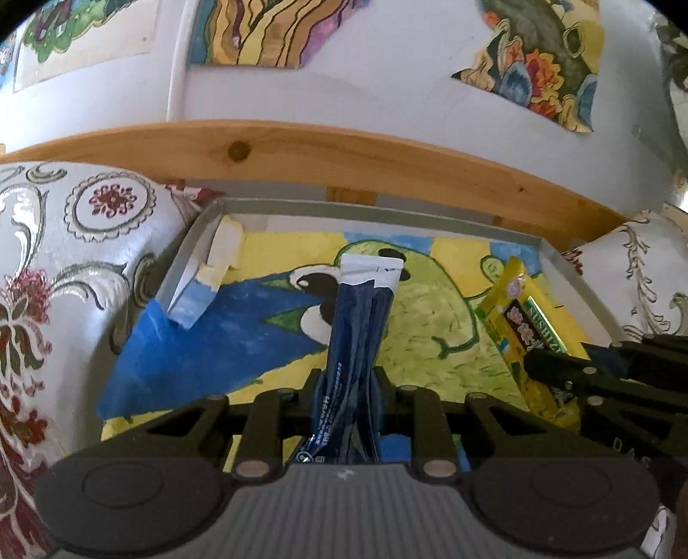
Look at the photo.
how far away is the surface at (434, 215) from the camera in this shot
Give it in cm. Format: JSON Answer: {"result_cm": 30.3}
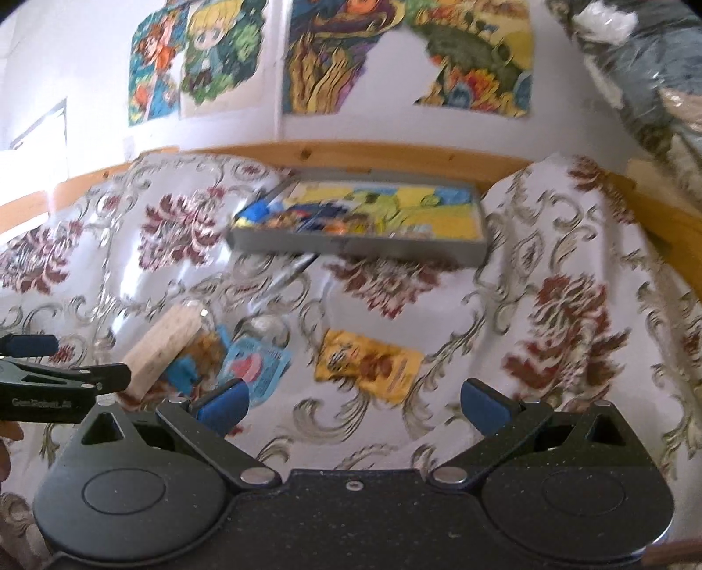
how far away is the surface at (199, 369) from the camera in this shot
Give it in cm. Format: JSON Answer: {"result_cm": 31.3}
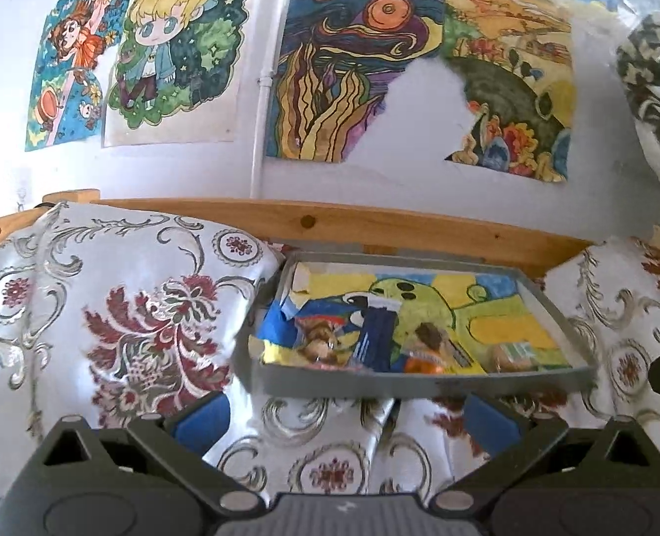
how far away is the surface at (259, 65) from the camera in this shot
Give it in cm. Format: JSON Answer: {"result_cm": 53.3}
